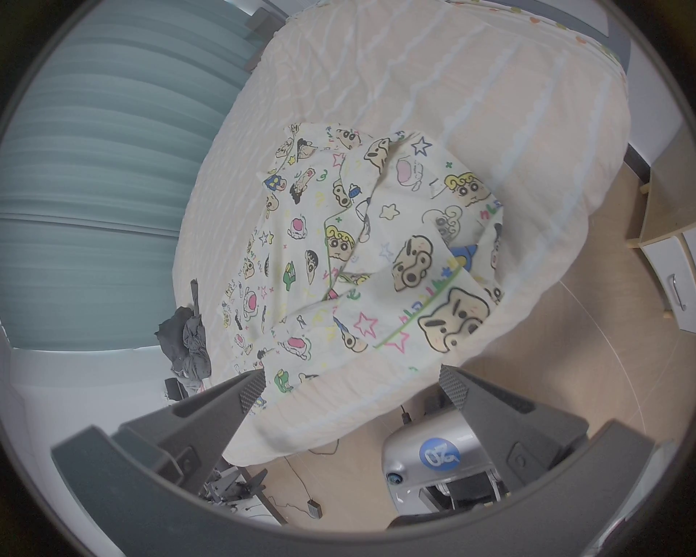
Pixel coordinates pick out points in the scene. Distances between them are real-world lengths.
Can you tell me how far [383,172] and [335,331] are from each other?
8.31 inches

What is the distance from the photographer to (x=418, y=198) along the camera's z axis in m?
0.195

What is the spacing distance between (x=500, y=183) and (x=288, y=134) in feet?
1.297

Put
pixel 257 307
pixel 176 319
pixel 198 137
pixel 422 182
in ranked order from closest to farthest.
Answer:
pixel 422 182, pixel 257 307, pixel 176 319, pixel 198 137

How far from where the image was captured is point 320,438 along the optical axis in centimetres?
30.8

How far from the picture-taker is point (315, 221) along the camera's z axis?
10.36 inches

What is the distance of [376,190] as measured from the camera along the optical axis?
0.218 m

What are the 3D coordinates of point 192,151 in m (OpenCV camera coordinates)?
(-1.112, -0.909, 0.939)

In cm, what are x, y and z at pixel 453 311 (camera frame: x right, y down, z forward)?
(8.4, 2.6, 13.6)

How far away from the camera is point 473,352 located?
183mm

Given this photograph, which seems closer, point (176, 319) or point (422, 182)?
point (422, 182)

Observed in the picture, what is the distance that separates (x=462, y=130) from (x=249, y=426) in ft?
2.528

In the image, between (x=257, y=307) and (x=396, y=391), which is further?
(x=257, y=307)

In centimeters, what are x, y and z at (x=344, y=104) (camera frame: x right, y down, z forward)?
(-0.5, -30.7, 25.8)

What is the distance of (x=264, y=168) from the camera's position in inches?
15.22

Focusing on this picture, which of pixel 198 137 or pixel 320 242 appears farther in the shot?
pixel 198 137

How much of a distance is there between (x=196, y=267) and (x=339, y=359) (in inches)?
32.40

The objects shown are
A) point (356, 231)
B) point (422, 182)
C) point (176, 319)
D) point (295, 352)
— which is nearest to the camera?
point (422, 182)

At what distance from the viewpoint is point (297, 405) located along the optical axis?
0.975 feet

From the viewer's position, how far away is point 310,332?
0.865 ft

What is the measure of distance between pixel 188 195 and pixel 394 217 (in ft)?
5.585

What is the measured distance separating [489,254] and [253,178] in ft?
1.692

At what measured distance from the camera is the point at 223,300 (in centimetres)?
46.1
